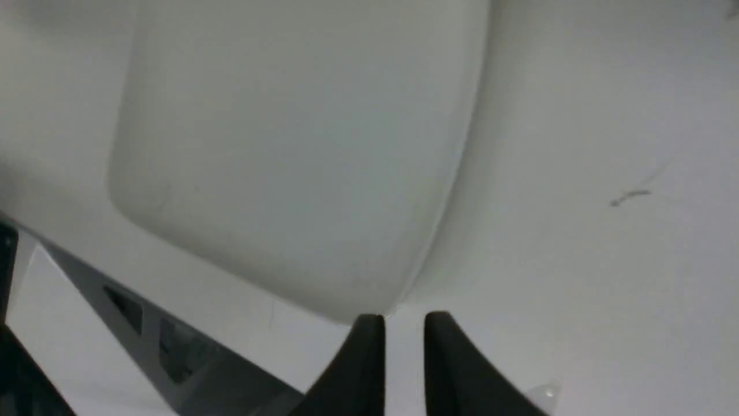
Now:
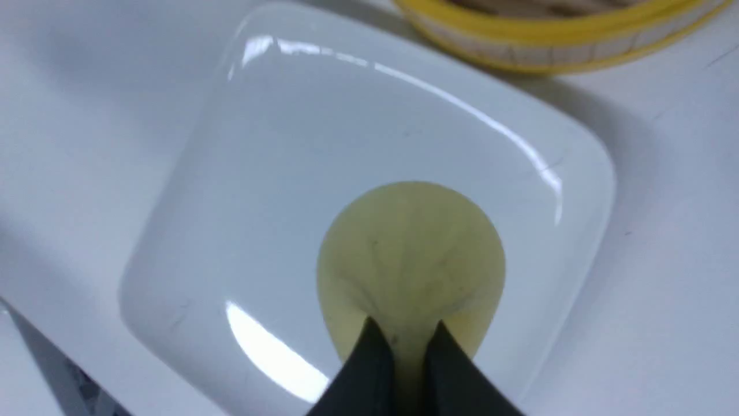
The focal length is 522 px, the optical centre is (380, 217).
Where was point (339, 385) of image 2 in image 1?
on the gripper
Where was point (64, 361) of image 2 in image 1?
[84, 271]
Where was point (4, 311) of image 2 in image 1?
[33, 238]
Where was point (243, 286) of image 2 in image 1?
[211, 155]
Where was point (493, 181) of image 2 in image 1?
out of view
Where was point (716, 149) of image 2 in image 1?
out of view
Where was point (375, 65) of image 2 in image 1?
out of view
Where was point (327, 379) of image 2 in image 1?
[294, 222]
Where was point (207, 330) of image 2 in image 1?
[188, 204]
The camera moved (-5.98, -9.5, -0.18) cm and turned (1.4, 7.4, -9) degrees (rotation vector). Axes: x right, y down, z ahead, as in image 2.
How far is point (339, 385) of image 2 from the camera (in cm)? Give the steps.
In image 1: it moves with the camera, so can't triangulate
Depth ≈ 8.5 cm
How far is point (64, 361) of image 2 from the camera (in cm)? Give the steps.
In image 1: (84, 271)
Lens distortion: small
Corrected for the turn = (84, 271) rotated by (-1.4, -7.4, 9) degrees = (-20, 232)
Parallax in y = 232 - 361 = -129 px
Pixels from centre = 232 - 217 = 15 px
Depth = (focal length × move down - pixels from centre × move ahead) / parallax = (522 × (-9.5) - 15 × (-0.18)) / (-129) = (-4959 - (-2.7)) / (-129) = -4956.3 / (-129) = 38.4 cm
